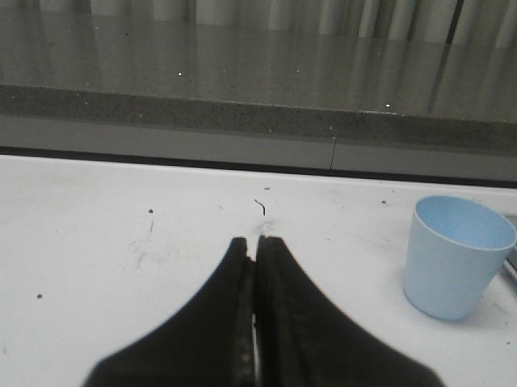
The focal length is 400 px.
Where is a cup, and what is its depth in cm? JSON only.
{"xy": [467, 249], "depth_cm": 29.5}
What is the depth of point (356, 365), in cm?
6.2
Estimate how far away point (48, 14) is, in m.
1.021
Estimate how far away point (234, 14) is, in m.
1.089
